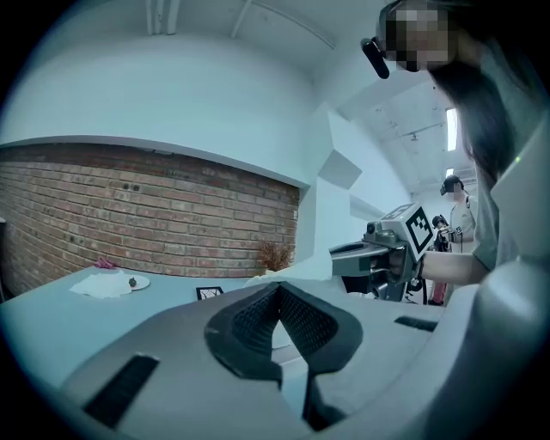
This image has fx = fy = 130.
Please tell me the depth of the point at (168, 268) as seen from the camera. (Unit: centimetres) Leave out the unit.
55.7

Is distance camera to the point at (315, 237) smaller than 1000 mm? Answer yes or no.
yes

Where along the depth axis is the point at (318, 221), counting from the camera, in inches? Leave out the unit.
32.8

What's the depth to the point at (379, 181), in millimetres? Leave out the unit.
1594

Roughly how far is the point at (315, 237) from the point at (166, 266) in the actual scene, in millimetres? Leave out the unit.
897

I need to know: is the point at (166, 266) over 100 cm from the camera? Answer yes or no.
no

